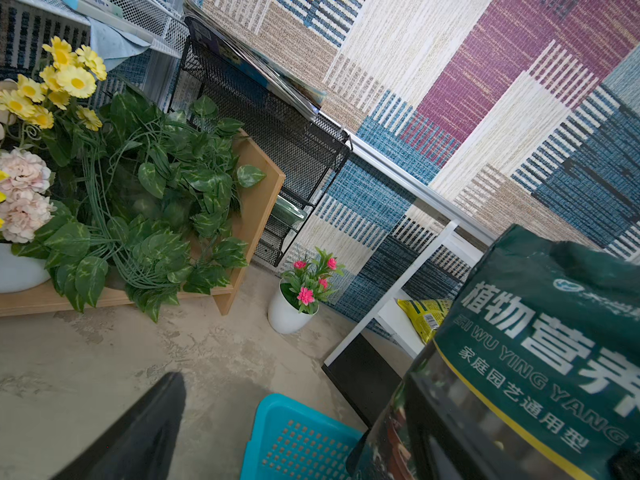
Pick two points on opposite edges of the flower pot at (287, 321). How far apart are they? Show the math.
Actual size ≈ 8.0 cm
Edge pixels: (270, 303), (301, 327)
Size in the image = √((301 - 270)² + (327 - 303)²) = 39 px
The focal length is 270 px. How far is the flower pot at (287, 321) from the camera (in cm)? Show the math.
Distance from the camera = focal length · actual size / size in the image = 270 · 8.0 / 39 = 55.4 cm
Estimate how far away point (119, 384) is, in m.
0.356
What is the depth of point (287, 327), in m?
0.569
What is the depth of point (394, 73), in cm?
56.2
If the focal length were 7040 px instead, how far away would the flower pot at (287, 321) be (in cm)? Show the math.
Distance from the camera = focal length · actual size / size in the image = 7040 · 8.0 / 39 = 1444.1 cm
